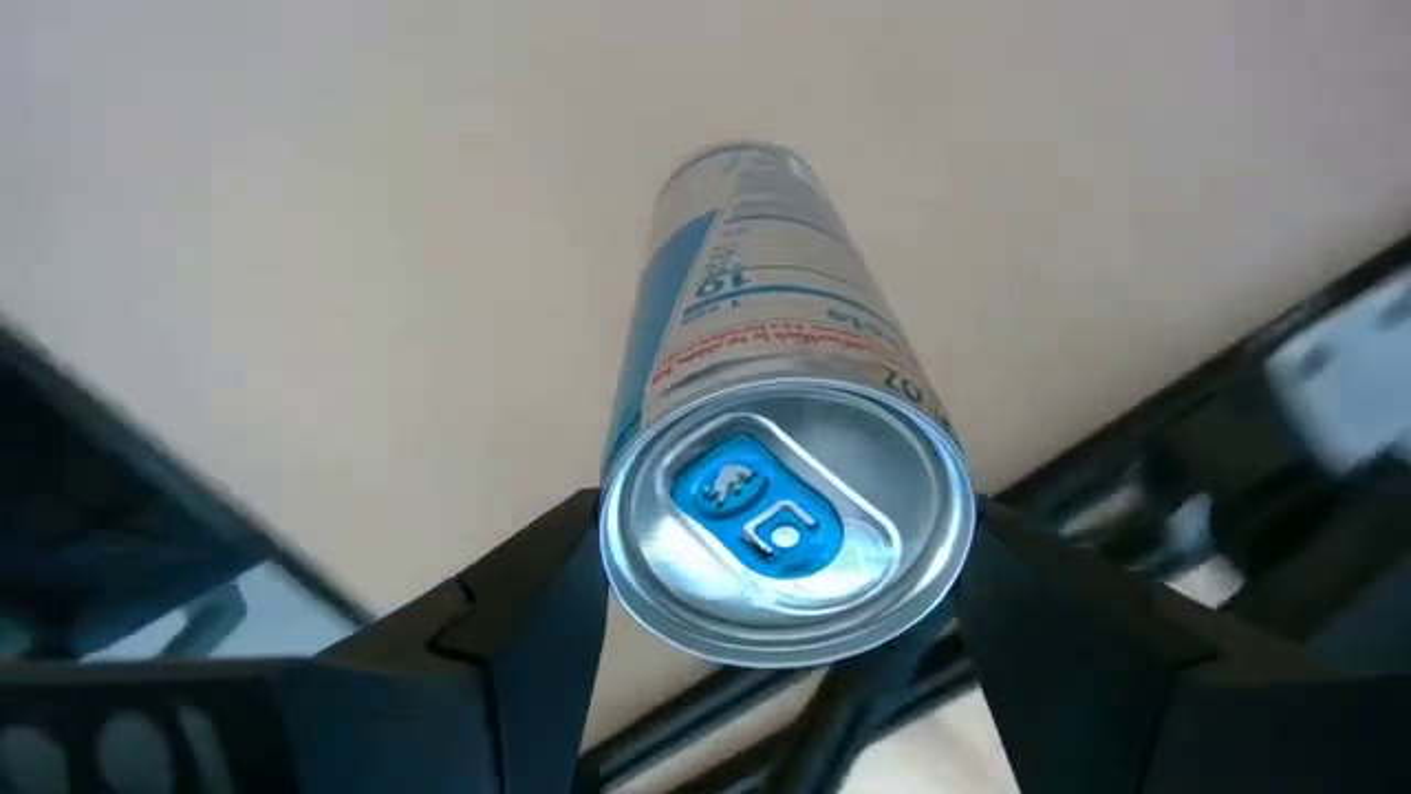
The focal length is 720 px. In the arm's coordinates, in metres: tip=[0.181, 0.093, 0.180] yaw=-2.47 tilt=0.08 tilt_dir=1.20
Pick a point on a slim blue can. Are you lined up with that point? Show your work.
Slim blue can: at (777, 420)
Spot straight below the gripper: (785, 522)
Error right in the picture ~ -0.003 m
Error up in the picture ~ 0.022 m
Picture right, in the arm's axes = (cos(yaw), sin(yaw)) = (cos(-2.47), sin(-2.47)) = (-0.783, -0.622)
Picture up, in the arm's axes = (-sin(yaw), cos(yaw)) = (0.622, -0.783)
Move = error right * picture right + error up * picture up = -0.003 * (-0.783, -0.622) + 0.022 * (0.622, -0.783) = (0.016, -0.015) m
Target = tip + move = (0.181, 0.093) + (0.016, -0.015) = (0.197, 0.078) m
Length of the move = sqrt(0.016**2 + (-0.015)**2) = 0.022 m
Lined up (within 0.02 m)? 0.022 >= 0.02, so no
